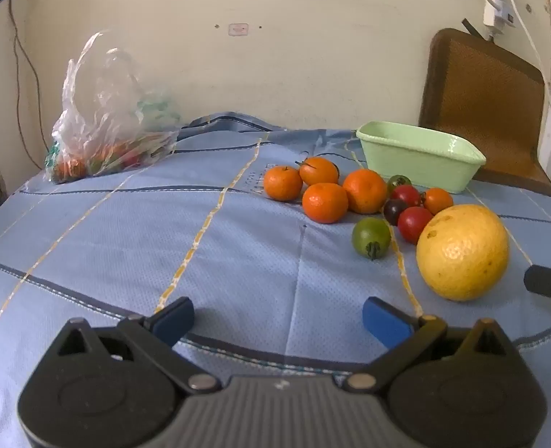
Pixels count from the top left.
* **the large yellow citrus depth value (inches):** 4.7
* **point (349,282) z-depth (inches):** 6.5
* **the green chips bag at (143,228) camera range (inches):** green chips bag not found
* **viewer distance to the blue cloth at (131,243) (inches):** 7.9
